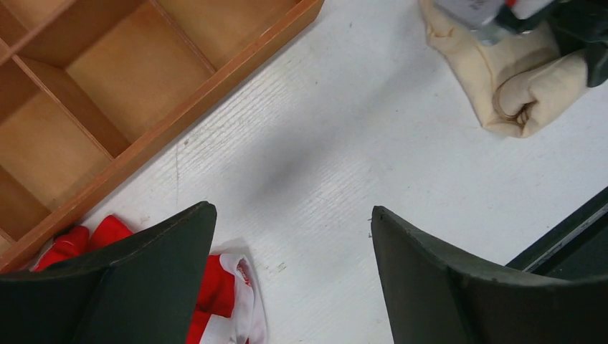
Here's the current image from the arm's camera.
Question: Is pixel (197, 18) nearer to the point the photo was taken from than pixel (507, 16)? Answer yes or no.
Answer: No.

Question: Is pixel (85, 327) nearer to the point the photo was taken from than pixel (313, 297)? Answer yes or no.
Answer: Yes.

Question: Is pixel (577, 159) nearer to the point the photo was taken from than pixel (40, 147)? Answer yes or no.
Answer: No.

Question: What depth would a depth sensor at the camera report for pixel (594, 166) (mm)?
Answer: 287

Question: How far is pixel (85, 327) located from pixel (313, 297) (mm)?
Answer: 235

